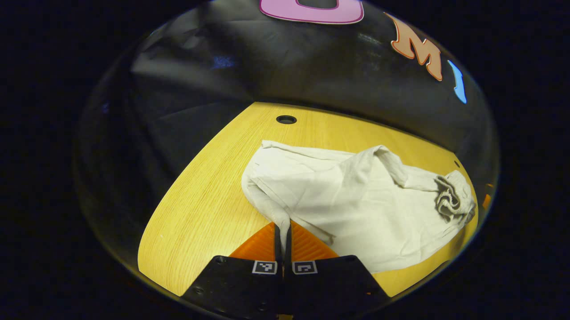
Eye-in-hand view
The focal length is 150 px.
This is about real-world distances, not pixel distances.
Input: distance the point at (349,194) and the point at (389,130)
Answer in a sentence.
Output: My estimate is 40.4 centimeters.
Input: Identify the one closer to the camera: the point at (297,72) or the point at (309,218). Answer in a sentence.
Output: The point at (309,218) is closest.
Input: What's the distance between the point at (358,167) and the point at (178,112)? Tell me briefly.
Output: About 52.2 centimeters, straight-line.
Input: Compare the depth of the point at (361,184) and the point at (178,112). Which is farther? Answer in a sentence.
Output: It would be the point at (178,112).
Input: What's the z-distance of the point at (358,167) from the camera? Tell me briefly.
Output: Approximately 17.4 centimeters.
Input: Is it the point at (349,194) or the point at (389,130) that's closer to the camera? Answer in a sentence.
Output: The point at (349,194) is closest.
